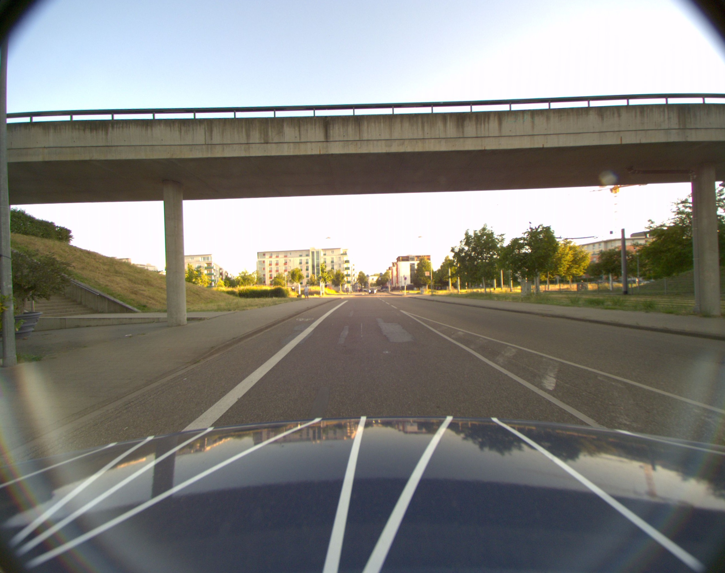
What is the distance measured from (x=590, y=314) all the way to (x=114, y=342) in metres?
19.0

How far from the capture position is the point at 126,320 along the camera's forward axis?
37.1ft

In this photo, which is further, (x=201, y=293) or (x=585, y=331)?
(x=201, y=293)

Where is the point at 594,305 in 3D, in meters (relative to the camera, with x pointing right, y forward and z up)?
(13.37, 14.77, -0.94)

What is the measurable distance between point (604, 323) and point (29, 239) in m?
33.3

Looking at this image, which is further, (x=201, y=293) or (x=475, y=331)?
(x=201, y=293)

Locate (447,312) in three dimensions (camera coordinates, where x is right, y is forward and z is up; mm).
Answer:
(4972, 15102, -1376)

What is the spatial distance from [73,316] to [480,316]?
2103cm

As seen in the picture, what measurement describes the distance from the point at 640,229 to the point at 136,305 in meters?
36.5

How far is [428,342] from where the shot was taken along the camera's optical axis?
7.30 m

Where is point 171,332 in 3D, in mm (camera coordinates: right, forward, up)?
(-6979, 9218, -1549)

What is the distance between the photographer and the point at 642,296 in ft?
71.6

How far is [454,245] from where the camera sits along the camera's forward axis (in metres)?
27.7

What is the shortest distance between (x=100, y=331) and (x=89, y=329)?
4.88ft

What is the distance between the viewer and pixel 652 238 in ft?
74.8

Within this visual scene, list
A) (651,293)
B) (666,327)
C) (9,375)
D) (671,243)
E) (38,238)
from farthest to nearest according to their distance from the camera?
(651,293) → (671,243) → (38,238) → (666,327) → (9,375)

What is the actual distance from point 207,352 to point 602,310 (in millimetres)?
17438

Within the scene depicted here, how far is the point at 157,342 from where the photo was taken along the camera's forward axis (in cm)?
750

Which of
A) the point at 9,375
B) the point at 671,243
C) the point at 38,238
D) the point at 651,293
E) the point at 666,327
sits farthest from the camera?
the point at 651,293

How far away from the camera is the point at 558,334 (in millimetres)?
8316

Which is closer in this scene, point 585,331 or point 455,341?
point 455,341

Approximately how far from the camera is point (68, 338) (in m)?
8.71

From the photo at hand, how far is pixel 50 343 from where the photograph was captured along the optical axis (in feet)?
26.2
